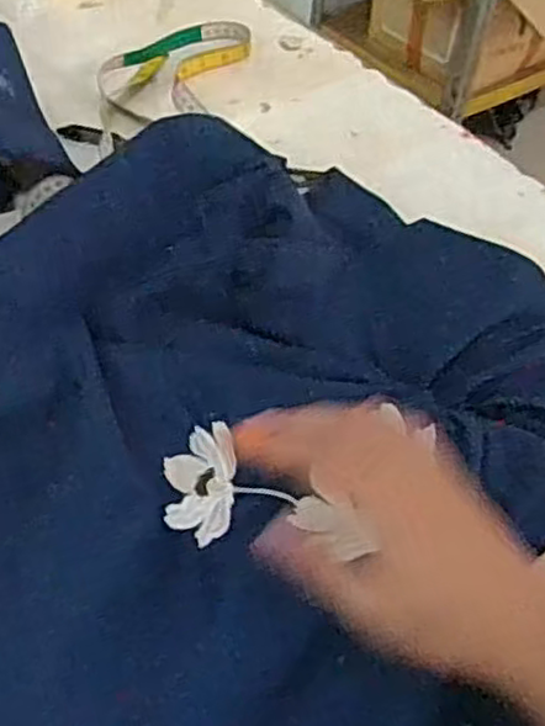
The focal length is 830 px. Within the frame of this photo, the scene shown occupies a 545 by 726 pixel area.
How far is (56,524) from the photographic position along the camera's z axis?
0.436m

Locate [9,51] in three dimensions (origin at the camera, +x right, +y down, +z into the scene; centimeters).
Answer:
(-20.4, -24.2, 63.1)

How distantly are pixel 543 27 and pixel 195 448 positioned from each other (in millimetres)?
1641

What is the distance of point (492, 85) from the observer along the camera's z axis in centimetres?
179.6

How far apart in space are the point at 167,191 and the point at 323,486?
0.967ft

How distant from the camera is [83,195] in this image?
0.584 meters

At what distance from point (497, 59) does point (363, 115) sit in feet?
3.825

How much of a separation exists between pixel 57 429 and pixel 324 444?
168 millimetres

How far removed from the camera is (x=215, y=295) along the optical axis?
1.701 ft

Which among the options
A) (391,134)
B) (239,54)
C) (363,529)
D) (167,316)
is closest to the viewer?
(363,529)

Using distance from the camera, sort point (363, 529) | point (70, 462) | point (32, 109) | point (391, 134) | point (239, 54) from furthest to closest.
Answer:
point (239, 54) → point (391, 134) → point (32, 109) → point (70, 462) → point (363, 529)

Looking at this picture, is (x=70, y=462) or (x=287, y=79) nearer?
(x=70, y=462)

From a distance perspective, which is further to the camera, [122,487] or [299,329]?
[299,329]

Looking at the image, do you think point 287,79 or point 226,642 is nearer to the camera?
point 226,642

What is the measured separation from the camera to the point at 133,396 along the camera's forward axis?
1.542 feet

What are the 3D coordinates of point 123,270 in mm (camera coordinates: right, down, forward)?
(-97, -61, 542)

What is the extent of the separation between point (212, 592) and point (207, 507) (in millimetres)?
45

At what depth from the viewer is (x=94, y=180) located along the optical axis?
1.953 feet

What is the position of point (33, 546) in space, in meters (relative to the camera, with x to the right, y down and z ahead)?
(-0.122, 0.094, 0.431)

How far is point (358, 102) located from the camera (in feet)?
2.461

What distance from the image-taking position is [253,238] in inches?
20.93

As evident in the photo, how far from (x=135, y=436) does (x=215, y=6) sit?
597 millimetres

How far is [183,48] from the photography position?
0.812 meters
